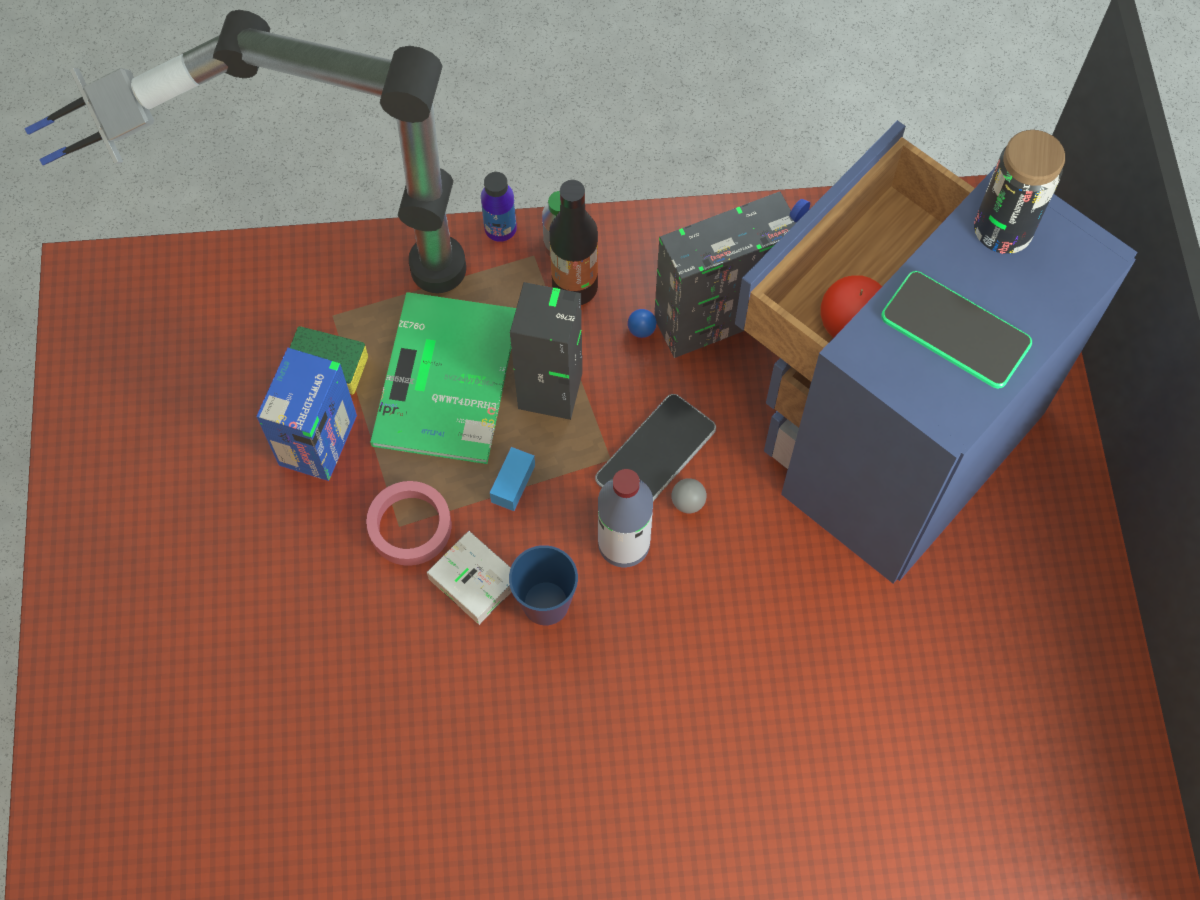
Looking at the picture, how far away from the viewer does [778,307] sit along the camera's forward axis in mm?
1756

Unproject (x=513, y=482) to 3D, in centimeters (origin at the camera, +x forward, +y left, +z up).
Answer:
(202.1, 10.6, -4.0)

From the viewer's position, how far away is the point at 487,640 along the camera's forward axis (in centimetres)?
197.5

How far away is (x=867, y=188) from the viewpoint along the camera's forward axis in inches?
72.26

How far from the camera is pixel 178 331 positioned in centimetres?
214.0

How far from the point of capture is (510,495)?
6.610ft

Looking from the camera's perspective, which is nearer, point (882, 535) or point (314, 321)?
point (882, 535)

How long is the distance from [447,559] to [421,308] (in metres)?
0.352

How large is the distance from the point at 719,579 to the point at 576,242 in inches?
17.54

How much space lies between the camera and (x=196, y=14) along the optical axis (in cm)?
347.5

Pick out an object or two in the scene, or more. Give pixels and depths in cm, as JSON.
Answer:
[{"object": "bottle", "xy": [574, 244], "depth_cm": 201.9}, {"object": "ball", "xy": [641, 323], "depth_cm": 210.5}]

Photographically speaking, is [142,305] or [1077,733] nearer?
[1077,733]

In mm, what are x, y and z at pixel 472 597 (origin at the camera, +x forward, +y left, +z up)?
(1967, 152, -175)

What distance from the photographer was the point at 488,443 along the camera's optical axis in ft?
6.764

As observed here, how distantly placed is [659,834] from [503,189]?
2.687ft

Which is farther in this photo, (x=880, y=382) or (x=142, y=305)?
(x=142, y=305)

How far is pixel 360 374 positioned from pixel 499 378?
0.178m

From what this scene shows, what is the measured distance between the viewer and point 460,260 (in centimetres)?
214.1
